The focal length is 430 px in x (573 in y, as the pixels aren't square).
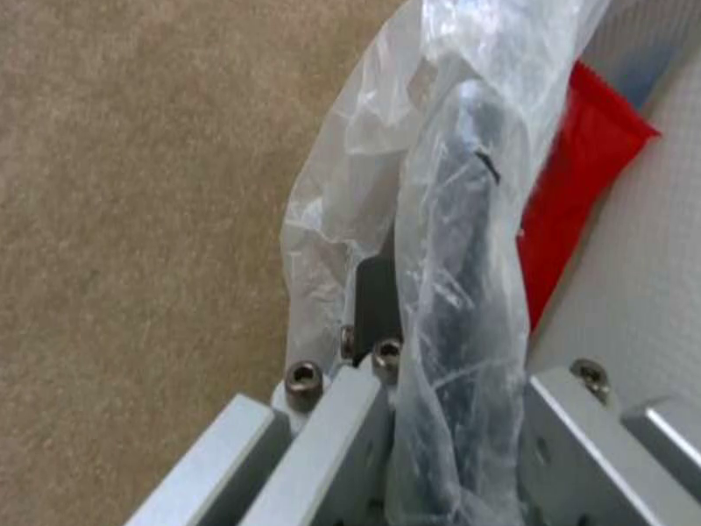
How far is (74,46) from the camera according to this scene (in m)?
0.386

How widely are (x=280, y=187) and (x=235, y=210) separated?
4.8 centimetres

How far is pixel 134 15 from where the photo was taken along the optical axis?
417 mm

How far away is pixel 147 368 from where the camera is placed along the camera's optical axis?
32.5 cm

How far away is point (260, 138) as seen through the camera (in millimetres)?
424

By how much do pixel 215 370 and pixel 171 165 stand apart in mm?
143

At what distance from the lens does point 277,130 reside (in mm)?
434

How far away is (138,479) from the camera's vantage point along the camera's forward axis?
0.992 ft

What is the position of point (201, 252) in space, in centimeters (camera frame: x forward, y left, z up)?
(36.7, 12.5, 0.7)

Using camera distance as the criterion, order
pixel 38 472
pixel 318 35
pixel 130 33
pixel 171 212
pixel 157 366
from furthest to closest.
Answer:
1. pixel 318 35
2. pixel 130 33
3. pixel 171 212
4. pixel 157 366
5. pixel 38 472

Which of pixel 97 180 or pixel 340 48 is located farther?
pixel 340 48

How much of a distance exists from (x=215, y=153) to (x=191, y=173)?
0.027 m

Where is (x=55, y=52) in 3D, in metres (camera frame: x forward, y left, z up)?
(0.378, 0.254, 0.136)

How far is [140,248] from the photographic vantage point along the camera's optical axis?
1.150ft

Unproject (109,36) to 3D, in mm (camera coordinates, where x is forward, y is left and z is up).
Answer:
(400, 221, 156)

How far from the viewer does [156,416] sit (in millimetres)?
317

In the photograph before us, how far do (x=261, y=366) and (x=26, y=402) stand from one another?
15.4 centimetres

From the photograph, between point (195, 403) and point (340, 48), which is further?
point (340, 48)

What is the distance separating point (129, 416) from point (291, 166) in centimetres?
21.6

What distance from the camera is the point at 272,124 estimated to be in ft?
1.425

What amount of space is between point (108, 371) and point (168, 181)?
128mm

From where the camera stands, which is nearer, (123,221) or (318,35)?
(123,221)

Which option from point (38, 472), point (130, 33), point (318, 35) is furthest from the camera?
point (318, 35)
